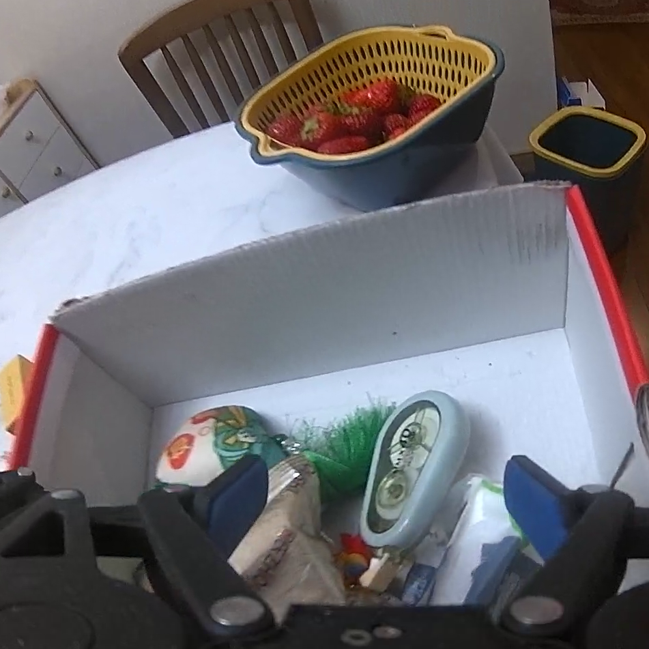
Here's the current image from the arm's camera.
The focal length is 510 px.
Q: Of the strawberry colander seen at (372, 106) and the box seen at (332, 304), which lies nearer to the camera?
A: The box
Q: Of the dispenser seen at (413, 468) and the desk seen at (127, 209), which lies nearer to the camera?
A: The dispenser
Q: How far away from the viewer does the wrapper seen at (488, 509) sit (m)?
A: 0.194 meters
